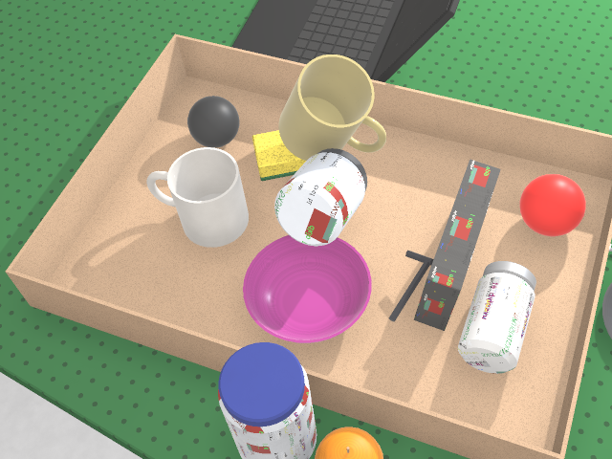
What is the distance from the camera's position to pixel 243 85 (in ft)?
3.544

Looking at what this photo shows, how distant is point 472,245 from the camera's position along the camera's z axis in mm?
802

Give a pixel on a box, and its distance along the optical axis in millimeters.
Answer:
(457, 245), 802 millimeters

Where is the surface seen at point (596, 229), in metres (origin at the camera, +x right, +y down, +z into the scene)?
(0.343, 0.001, 0.913)

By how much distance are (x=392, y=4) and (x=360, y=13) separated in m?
0.051

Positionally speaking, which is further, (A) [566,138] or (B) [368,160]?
(B) [368,160]

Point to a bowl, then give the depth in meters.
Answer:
(307, 289), 0.890 meters

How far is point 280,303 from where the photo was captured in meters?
0.881

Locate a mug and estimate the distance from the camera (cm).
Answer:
(205, 184), 96.2 cm

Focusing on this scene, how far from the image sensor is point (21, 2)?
1.238m

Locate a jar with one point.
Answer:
[268,403]

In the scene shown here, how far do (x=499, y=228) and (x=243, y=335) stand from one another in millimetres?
328

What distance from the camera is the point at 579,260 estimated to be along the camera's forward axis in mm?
891

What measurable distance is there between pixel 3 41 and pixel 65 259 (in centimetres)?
43.5

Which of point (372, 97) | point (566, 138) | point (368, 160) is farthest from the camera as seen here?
point (368, 160)

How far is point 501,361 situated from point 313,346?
0.202m

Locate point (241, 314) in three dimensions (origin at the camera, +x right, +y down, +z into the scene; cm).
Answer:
(-7.3, 9.6, 88.2)

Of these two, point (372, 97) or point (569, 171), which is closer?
point (372, 97)

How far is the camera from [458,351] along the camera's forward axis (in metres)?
0.813

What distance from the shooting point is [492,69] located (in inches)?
42.59

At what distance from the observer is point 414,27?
3.282ft
